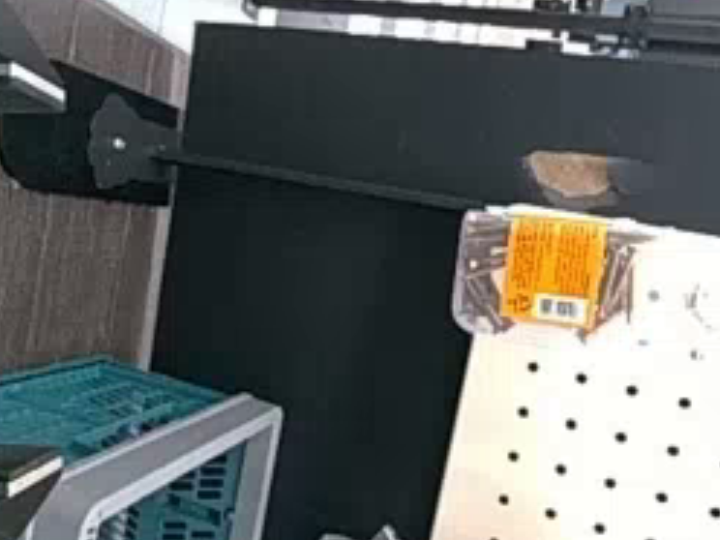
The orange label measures 4.2cm across.
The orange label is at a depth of 29.7cm.
